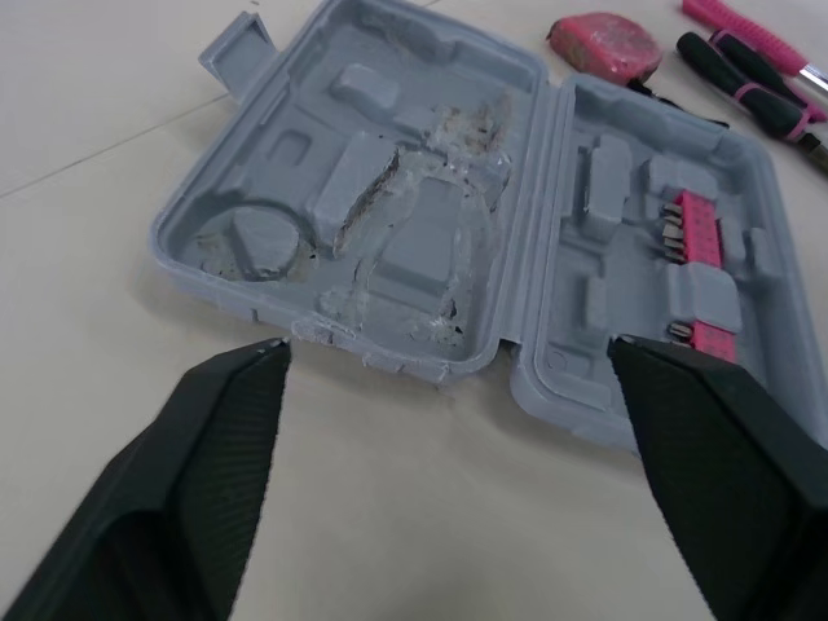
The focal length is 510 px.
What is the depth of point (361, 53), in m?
0.268
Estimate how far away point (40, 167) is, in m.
0.197
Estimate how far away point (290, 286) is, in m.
0.188
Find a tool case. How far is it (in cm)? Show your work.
Location: (409, 203)
Endpoints: (226, 129), (811, 328)
Apparent size = √((811 - 226)² + (328 - 129)²) = 618 px
Real size ≈ 26.0 cm
Distance from the camera = focal length × real size / apparent size = 510 × 26.0 / 618 = 21.5 cm
